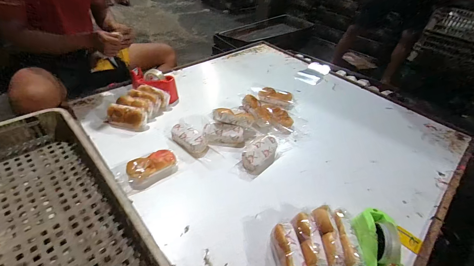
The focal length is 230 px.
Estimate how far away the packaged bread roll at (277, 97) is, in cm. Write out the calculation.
Edge pixels: (258, 93), (293, 102)
Actual span ≈ 16.3 cm
Span in the image = sqrt((293 - 258)^2 + (102 - 93)^2) = 36 px
Distance = focal length * actual span / span in the image = 230 * 16.3 / 36 = 104.1 cm
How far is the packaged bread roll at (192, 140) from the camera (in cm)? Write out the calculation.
Edge pixels: (173, 125), (206, 152)
Actual span ≈ 14.5 cm
Span in the image = sqrt((206 - 173)^2 + (152 - 125)^2) = 43 px
Distance = focal length * actual span / span in the image = 230 * 14.5 / 43 = 77.6 cm
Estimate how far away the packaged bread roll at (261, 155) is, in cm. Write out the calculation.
Edge pixels: (259, 137), (259, 174)
Actual span ≈ 12.1 cm
Span in the image = 174 - 137 = 37 px
Distance = focal length * actual span / span in the image = 230 * 12.1 / 37 = 75.2 cm
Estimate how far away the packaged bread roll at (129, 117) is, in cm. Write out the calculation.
Edge pixels: (106, 113), (147, 121)
Actual span ≈ 15.1 cm
Span in the image = sqrt((147 - 106)^2 + (121 - 113)^2) = 42 px
Distance = focal length * actual span / span in the image = 230 * 15.1 / 42 = 82.7 cm
